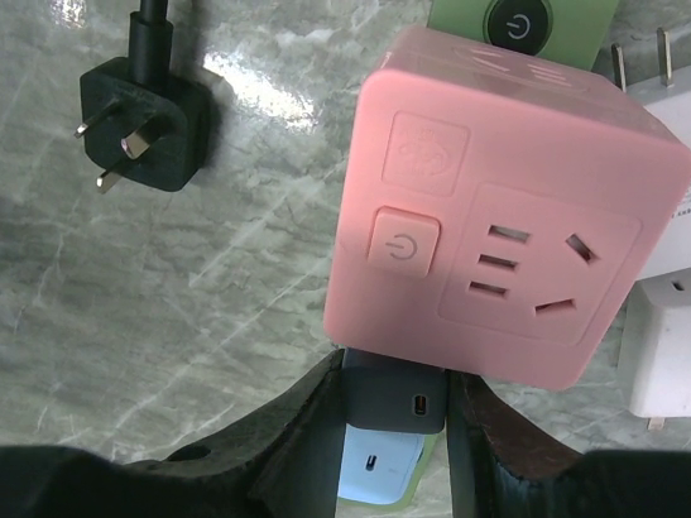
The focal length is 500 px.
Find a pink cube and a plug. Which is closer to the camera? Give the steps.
Pink cube: at (512, 195), depth ≈ 8.7 cm
Plug: at (144, 132), depth ≈ 15.0 cm
Depths: 8.7 < 15.0
Closer to the camera: pink cube
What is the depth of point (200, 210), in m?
0.194
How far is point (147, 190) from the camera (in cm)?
19.0
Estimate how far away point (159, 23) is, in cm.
14.3
